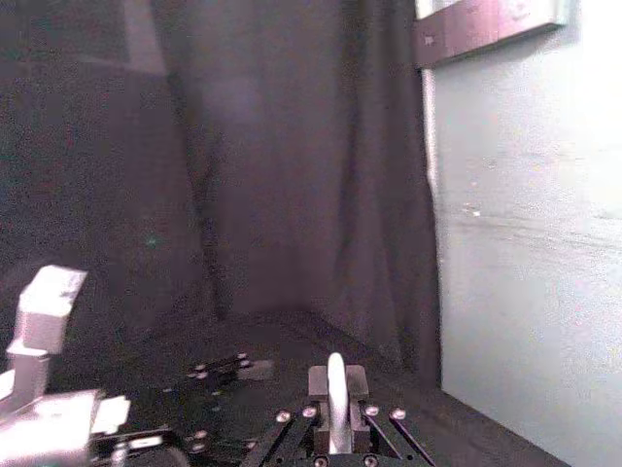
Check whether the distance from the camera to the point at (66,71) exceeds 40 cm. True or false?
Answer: true
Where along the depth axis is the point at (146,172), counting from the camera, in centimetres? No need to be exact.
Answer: 69
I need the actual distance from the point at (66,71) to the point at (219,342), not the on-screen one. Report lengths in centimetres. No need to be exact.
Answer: 53
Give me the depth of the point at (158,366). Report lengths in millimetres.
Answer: 659
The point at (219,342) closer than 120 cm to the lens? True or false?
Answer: true
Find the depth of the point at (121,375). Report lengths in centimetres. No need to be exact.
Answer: 65
